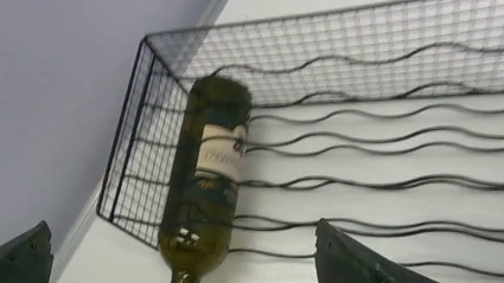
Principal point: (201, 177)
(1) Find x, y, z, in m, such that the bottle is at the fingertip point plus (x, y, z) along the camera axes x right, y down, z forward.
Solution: (0.009, -0.016, 0.313)
